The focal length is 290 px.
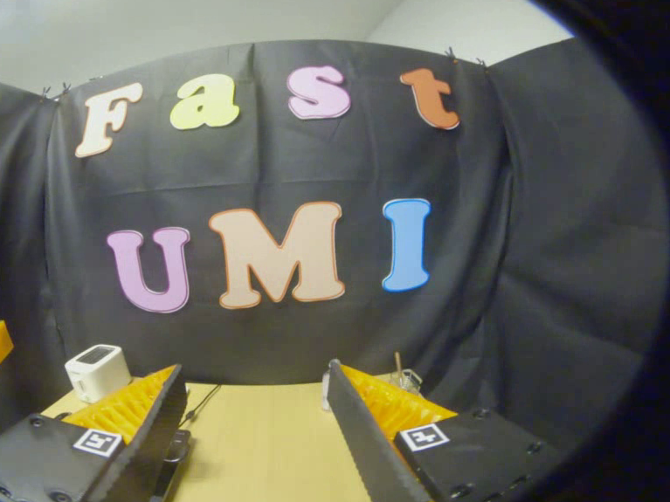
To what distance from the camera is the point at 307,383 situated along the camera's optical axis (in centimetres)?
84.4

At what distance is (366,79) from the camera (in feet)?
2.512

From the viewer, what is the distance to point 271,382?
82.4cm

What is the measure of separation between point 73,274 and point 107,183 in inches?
15.27

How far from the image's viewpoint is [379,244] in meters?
0.825

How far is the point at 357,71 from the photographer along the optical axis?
75.9 centimetres

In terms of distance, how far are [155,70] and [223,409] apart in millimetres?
1315

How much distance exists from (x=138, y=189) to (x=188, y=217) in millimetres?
202

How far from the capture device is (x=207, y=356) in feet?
2.548

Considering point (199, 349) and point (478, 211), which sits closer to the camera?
point (199, 349)

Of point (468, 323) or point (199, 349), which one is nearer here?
point (199, 349)

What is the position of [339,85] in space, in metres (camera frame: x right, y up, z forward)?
(0.056, 0.592, 0.752)

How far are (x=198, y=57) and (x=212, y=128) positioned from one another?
365mm

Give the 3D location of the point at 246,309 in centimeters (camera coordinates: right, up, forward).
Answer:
(-25.5, -19.9, 78.0)

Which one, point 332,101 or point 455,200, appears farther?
point 455,200

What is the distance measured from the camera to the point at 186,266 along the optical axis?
0.731 m

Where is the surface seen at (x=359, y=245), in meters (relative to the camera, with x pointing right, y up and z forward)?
(0.072, 0.017, 0.814)

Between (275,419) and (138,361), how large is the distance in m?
0.531

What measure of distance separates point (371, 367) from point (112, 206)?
1050 millimetres

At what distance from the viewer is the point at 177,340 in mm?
749

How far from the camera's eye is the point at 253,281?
30.45 inches
